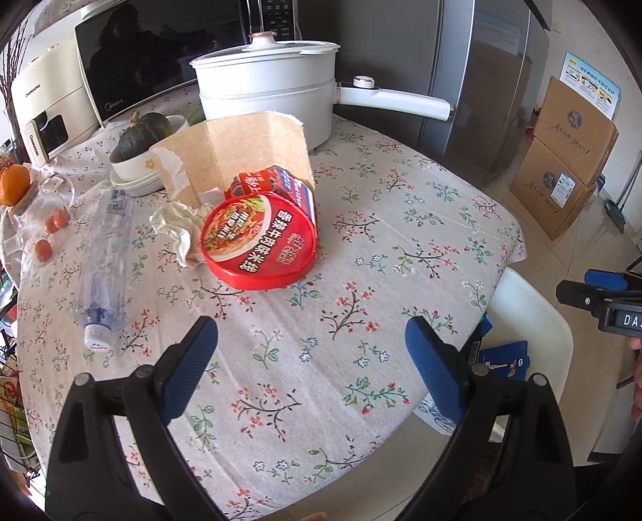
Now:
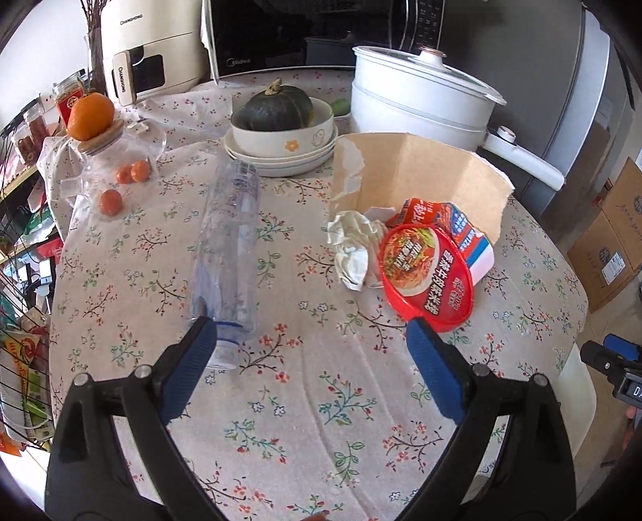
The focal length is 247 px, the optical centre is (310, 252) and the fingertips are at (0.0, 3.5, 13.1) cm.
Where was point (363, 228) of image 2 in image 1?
[184, 213]
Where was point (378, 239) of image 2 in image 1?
[203, 219]
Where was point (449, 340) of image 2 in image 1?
[294, 297]
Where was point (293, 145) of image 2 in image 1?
[151, 163]
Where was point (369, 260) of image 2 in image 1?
[192, 239]
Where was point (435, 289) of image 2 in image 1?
[260, 249]
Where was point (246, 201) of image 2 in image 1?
[114, 220]
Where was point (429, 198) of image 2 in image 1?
[254, 168]
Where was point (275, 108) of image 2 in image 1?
[134, 137]
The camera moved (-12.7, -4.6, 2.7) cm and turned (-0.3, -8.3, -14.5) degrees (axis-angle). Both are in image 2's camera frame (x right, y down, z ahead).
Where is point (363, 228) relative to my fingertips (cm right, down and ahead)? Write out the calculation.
Match in image 1: (184, 213)
Lens distortion: too large to triangulate
Depth ≈ 21.4 cm
Right of the camera = (x - centre x) · depth / focal length = (363 - 310) · 21.4 / 247 = 4.6 cm
Down from the camera = (y - centre y) · depth / focal length = (228 - 252) · 21.4 / 247 = -2.1 cm
Offset = (right, down, depth) - fingertips = (4.6, -2.1, 21.4) - (0.0, 3.5, 13.1) = (4.6, -5.6, 8.3) cm
Between the fingers? no
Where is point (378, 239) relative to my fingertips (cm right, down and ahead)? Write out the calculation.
Match in image 1: (203, 219)
Lens distortion: too large to triangulate
Depth ≈ 22.1 cm
Right of the camera ≈ 6.3 cm
Down from the camera ≈ -1.1 cm
Offset = (right, down, depth) - fingertips = (6.3, -1.1, 22.1) - (0.0, 3.5, 13.1) = (6.3, -4.6, 9.0) cm
Between the fingers? no
